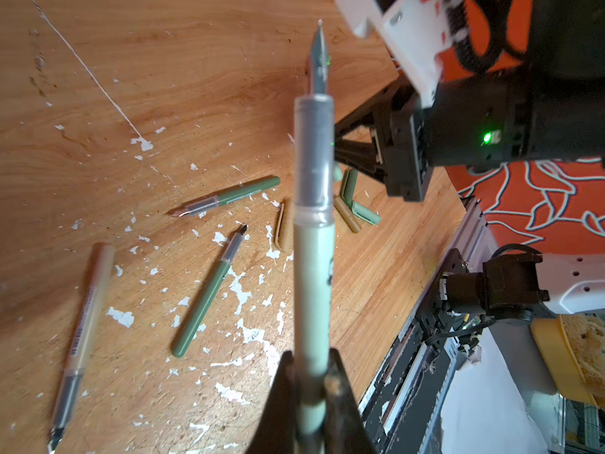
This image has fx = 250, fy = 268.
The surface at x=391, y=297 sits 38 centimetres from the camera.
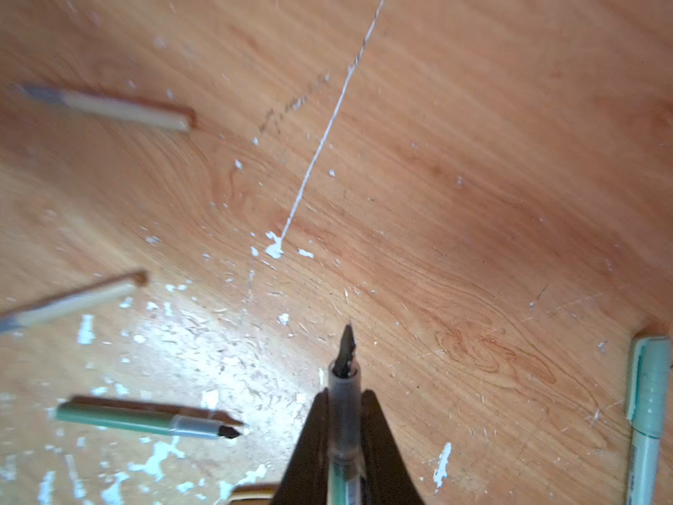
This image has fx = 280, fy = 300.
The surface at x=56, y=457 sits 21 centimetres from the camera.
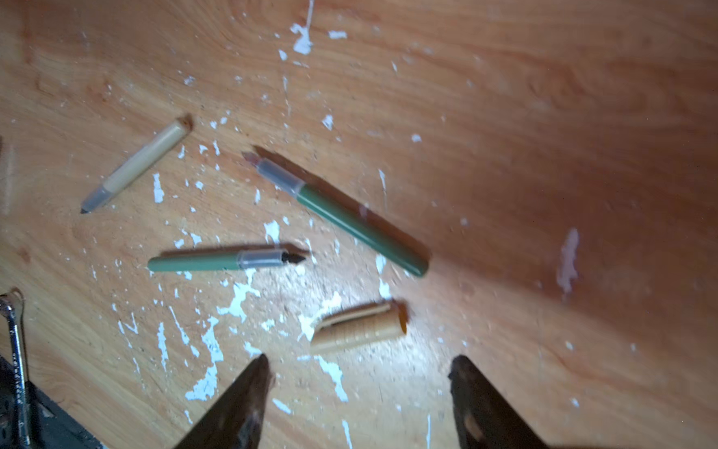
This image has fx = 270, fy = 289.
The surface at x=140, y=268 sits 21 centimetres from the camera.
